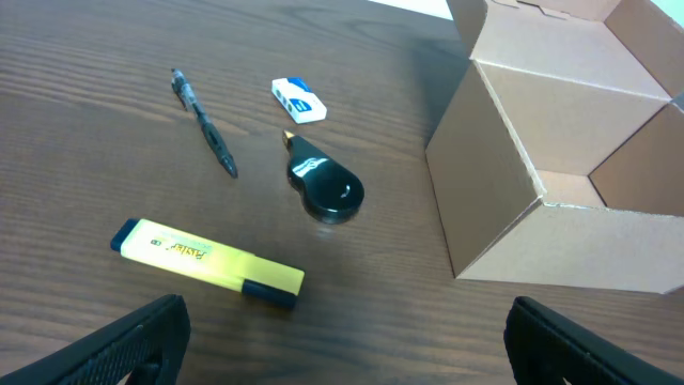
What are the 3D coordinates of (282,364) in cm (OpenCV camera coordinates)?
(-3.5, 9.6, 19.4)

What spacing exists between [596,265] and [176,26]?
45.6cm

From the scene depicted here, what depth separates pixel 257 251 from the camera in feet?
0.765

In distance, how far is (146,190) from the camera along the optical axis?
0.243m

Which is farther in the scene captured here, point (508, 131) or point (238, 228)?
point (238, 228)

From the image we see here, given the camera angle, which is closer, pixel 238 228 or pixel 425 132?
pixel 238 228

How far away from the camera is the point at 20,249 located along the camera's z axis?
20.1 centimetres

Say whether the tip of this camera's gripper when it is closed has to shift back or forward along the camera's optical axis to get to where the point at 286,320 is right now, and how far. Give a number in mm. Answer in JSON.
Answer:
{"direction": "forward", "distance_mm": 115}

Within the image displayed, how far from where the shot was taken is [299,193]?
269 mm

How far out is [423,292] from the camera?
9.52 inches

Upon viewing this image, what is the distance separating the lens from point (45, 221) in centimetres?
21.4

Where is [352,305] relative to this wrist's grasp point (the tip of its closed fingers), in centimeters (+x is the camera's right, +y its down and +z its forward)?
(0.5, 3.9, 13.0)

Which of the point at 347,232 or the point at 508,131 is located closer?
the point at 508,131

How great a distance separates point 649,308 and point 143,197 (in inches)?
15.62

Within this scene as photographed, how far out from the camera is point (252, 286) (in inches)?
8.03

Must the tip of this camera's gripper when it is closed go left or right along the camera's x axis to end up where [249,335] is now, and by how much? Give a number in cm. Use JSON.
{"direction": "left", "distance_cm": 5.4}

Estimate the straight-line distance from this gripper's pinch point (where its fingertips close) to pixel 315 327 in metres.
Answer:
0.127

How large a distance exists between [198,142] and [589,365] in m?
0.282

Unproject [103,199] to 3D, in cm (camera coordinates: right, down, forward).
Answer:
(-16.3, 0.4, 23.1)

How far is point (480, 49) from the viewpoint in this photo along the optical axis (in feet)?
0.906

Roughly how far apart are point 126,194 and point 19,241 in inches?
2.40

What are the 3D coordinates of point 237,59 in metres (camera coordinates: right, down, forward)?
(-0.114, -0.141, 0.365)

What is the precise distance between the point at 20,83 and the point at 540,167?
18.67 inches

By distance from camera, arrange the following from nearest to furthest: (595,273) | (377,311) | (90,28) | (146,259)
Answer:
(146,259)
(377,311)
(595,273)
(90,28)

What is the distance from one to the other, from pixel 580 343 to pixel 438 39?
1.695 ft

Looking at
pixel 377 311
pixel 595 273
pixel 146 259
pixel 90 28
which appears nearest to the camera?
pixel 146 259

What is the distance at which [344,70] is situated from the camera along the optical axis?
398mm
